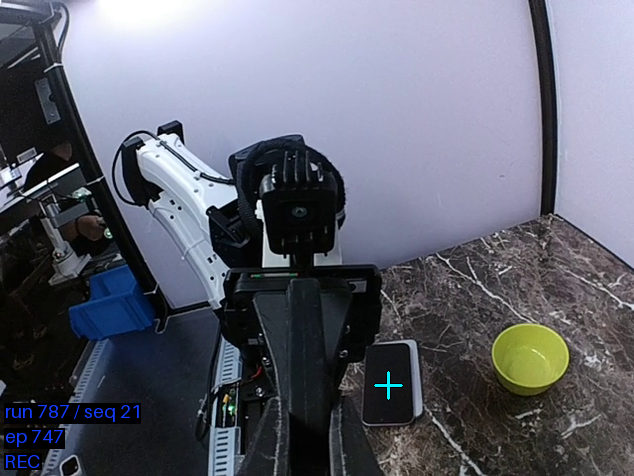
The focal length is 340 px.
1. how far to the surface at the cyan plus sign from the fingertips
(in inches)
16.1 inches
